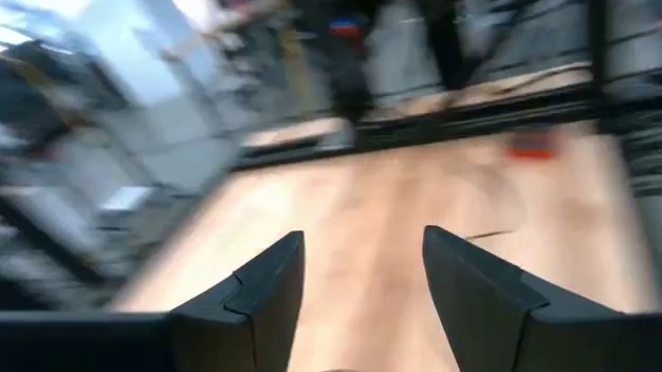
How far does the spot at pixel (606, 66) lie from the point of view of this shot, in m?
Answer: 0.415 meters
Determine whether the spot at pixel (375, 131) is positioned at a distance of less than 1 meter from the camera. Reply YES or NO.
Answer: YES
